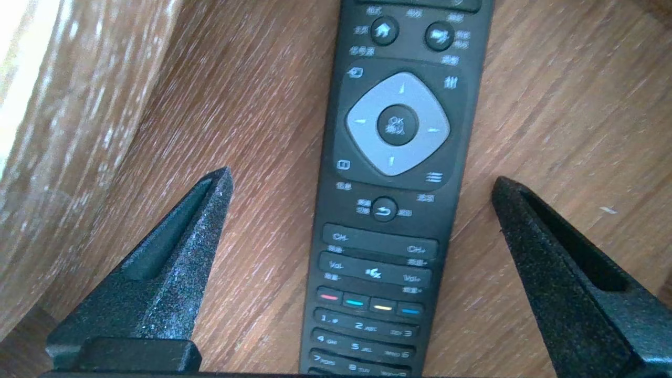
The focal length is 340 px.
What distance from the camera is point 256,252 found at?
0.150 metres

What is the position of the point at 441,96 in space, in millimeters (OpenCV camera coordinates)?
(34, -32, 111)

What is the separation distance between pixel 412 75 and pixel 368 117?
1.9 centimetres

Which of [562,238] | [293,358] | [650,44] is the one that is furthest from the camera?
[293,358]

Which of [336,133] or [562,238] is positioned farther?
[336,133]

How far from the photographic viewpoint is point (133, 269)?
0.079 m

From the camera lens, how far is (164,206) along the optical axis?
5.99 inches

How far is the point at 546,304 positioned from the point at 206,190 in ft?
0.341

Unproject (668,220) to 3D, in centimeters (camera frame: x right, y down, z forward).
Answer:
(12.4, 1.0, 12.5)

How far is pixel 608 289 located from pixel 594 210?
0.214 feet

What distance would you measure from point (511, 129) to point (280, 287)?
0.114 m

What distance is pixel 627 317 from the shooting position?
2.61 inches

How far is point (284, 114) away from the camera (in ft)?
0.453

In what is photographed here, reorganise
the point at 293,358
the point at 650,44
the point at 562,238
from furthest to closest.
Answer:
the point at 293,358 > the point at 650,44 > the point at 562,238

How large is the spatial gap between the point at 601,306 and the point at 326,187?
85 mm

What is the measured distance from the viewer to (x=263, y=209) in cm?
14.6

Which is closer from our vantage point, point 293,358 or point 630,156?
point 630,156

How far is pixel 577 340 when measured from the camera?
75mm

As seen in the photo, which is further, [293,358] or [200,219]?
[293,358]

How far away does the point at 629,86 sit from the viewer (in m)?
0.120

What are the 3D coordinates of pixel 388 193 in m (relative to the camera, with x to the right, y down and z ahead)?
(0.018, 0.000, 0.120)

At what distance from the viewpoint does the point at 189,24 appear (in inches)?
5.40

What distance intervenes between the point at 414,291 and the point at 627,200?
0.285 ft
